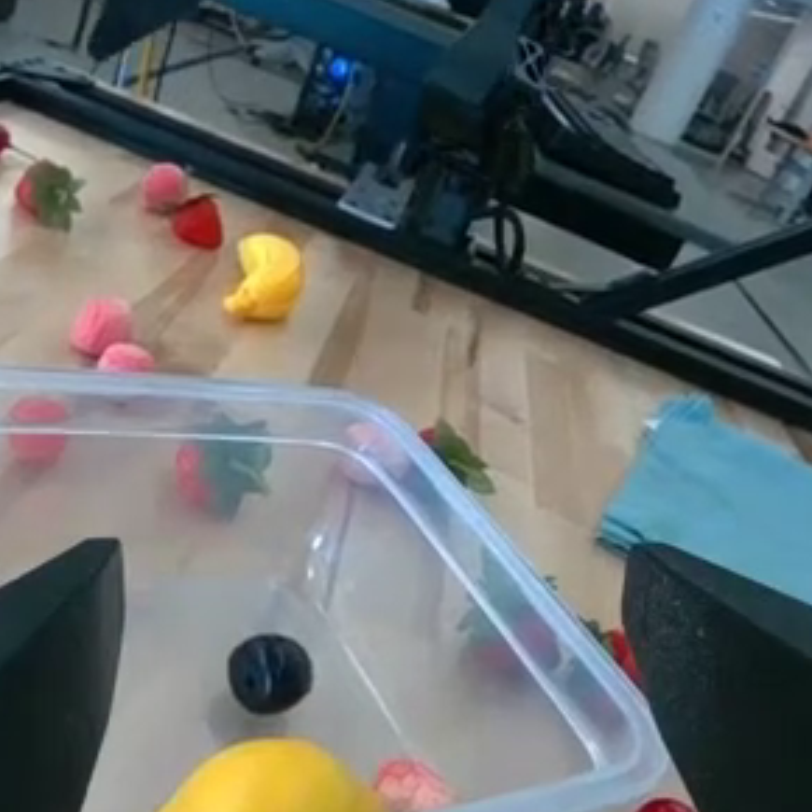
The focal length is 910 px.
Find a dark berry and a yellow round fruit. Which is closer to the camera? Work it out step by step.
Dark berry: pixel (267, 665), depth ≈ 28.8 cm
Yellow round fruit: pixel (273, 793), depth ≈ 20.7 cm
Comparison: 20.7 < 28.8
Answer: yellow round fruit
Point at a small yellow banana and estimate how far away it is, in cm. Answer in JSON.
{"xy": [267, 295], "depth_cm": 54.0}
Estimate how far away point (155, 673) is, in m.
0.30
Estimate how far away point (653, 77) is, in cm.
374.4
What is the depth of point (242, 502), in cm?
33.3
